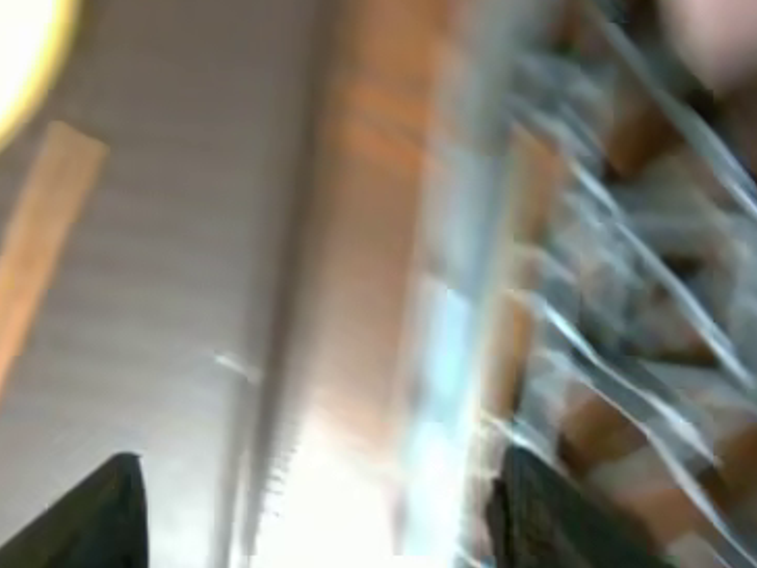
**If the goal is clearance from the grey rack at x=647, y=246, is the correct sideways move for the gripper right or left?**
left

**Would the fingertips stop short of being level with the grey rack at x=647, y=246 if the gripper moved 29 centimetres the way it points? Write 1 for yes and 0 for no.**
0

